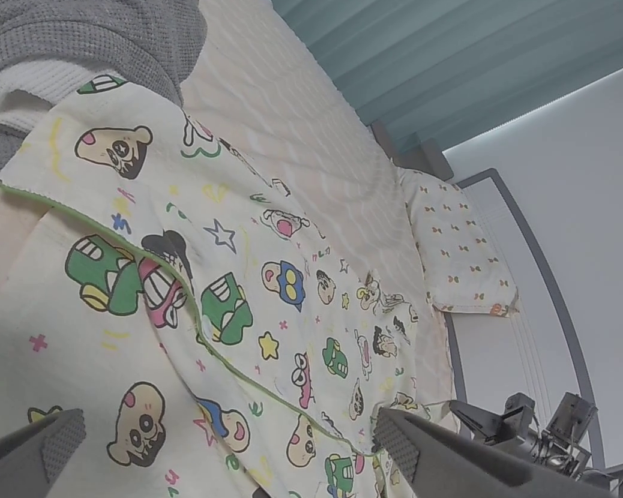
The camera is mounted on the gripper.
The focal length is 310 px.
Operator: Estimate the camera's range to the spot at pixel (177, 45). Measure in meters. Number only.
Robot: 0.188
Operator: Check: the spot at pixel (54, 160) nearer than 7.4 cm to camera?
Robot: Nope
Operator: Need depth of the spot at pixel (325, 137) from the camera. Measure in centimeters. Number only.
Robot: 64.4
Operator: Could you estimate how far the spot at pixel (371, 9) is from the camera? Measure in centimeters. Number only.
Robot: 119.1
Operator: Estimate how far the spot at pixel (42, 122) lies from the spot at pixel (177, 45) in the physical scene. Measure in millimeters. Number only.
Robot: 120
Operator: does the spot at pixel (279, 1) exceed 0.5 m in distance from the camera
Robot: Yep
